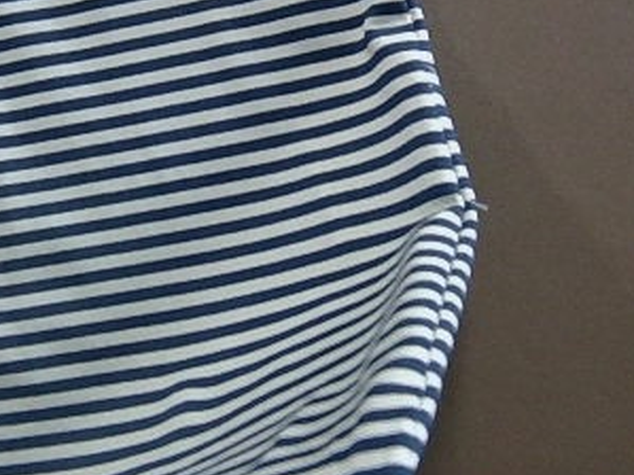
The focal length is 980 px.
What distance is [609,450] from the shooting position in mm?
240

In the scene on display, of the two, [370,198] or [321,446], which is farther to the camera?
[370,198]

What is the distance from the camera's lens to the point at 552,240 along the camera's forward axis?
24.2 cm

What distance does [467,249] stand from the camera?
0.775 feet

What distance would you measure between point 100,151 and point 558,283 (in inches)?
4.56

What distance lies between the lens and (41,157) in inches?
9.51

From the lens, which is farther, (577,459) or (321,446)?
(577,459)

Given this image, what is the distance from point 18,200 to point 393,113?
0.096m

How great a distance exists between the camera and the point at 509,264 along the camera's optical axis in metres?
0.242

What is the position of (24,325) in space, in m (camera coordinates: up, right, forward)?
(-0.022, -0.072, 0.239)

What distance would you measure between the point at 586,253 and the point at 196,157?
0.097 metres

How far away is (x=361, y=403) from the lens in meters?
0.206

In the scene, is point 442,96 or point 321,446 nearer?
point 321,446

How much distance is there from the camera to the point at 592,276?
24.2 cm

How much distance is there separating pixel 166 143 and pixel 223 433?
71 millimetres

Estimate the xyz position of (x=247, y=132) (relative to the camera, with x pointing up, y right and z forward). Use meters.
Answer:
(0.026, -0.017, 0.243)

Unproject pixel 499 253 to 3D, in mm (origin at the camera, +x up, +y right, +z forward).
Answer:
(-4, 43, 242)

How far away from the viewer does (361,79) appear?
243 mm

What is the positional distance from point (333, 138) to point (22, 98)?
80 mm

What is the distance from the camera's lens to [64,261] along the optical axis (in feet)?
0.789

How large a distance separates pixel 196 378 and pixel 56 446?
3.8cm
